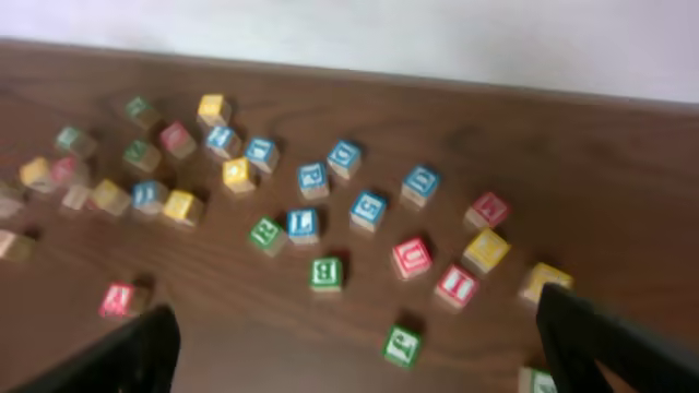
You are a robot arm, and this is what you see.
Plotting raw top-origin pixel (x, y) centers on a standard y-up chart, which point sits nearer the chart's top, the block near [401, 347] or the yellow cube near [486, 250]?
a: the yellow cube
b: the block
b
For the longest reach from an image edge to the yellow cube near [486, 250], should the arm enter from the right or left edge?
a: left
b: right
a
